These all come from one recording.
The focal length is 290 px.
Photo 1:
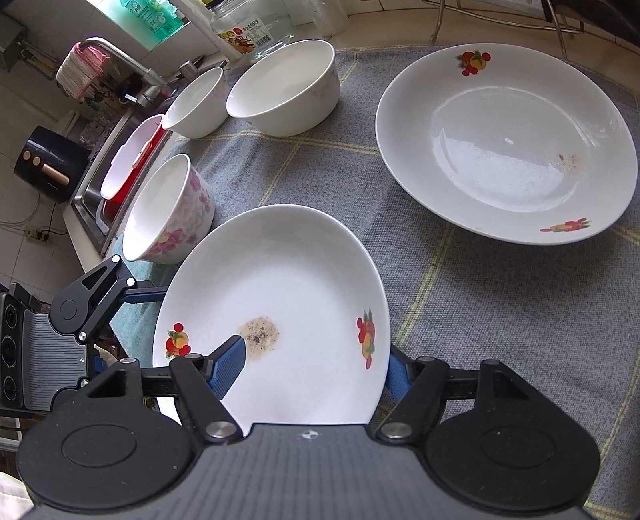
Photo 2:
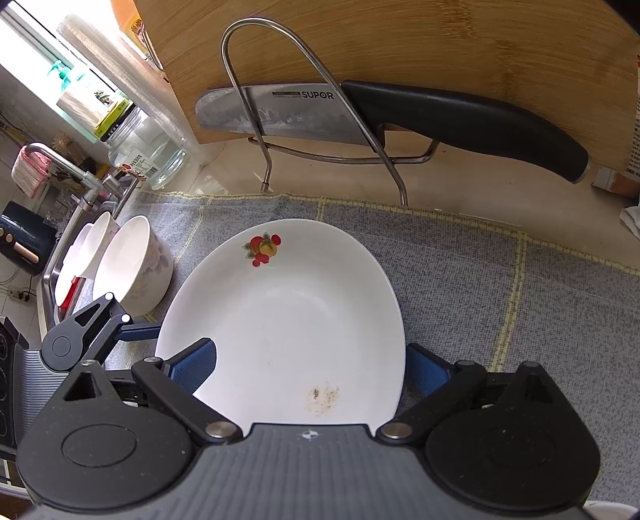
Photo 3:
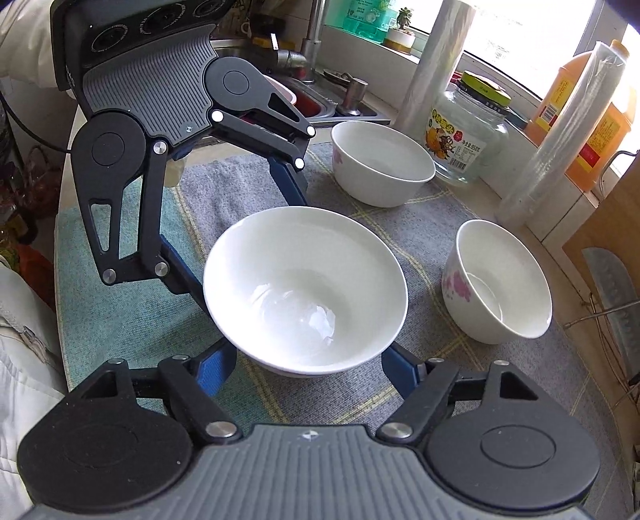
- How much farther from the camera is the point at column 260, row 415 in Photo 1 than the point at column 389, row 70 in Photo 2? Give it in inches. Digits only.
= 1.3
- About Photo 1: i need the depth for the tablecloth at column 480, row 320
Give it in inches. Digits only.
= 5.5
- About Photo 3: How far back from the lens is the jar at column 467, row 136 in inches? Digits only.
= 11.8
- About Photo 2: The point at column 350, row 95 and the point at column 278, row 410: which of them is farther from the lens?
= point at column 278, row 410
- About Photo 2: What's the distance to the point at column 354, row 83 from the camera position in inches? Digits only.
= 5.2
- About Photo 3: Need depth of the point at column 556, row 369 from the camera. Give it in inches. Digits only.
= 8.6
